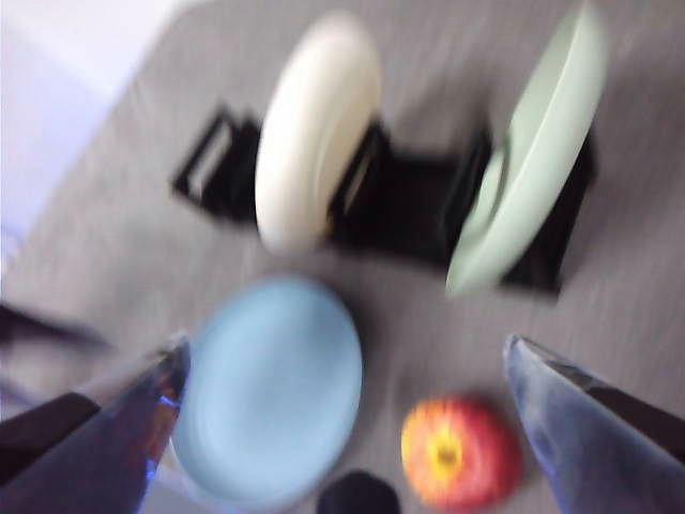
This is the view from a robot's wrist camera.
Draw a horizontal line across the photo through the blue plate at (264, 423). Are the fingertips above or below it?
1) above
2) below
1)
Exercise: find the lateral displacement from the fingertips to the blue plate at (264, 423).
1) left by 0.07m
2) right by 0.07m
1)
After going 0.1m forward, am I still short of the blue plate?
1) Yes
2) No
1)
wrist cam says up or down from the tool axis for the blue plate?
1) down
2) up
1)
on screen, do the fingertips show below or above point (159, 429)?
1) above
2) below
1)
